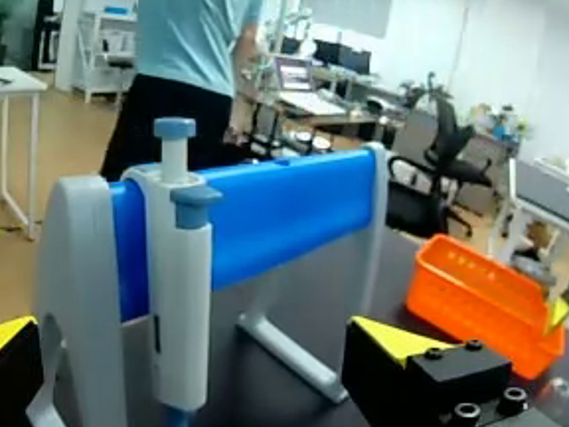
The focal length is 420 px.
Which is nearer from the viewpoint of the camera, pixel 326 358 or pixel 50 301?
pixel 50 301

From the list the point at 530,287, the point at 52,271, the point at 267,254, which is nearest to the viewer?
the point at 52,271

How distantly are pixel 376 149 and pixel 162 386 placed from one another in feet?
0.889

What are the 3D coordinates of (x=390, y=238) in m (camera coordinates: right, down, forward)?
(0.230, 0.056, 0.891)

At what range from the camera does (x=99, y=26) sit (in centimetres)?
378.2

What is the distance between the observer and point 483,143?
3.485 m

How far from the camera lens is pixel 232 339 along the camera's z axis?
49.5cm

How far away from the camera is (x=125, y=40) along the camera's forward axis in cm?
411.2

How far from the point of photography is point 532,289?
0.640m

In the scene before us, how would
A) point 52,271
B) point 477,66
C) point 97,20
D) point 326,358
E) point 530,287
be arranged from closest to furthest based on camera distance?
1. point 52,271
2. point 326,358
3. point 530,287
4. point 97,20
5. point 477,66

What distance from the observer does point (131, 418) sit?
1.139 ft

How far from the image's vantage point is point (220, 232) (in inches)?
9.09

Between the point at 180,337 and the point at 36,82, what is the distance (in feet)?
5.594

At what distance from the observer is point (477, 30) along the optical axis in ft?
14.816

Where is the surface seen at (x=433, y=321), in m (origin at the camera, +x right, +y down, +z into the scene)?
(0.244, 0.173, 0.631)

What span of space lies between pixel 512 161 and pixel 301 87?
59.38 inches

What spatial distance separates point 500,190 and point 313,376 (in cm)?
357.8

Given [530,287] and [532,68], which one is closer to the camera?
[530,287]

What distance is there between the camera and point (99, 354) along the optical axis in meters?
0.174

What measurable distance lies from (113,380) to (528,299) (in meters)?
0.697

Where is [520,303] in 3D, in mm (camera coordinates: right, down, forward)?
(426, 164, 652)

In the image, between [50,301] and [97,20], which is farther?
[97,20]

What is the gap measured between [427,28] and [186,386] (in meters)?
5.750
